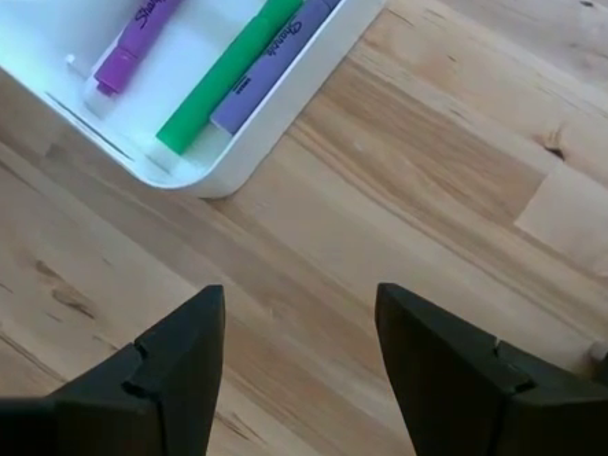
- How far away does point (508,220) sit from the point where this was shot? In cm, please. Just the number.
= 25.6
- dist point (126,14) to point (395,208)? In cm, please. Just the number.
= 20.0
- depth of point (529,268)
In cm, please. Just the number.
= 25.3
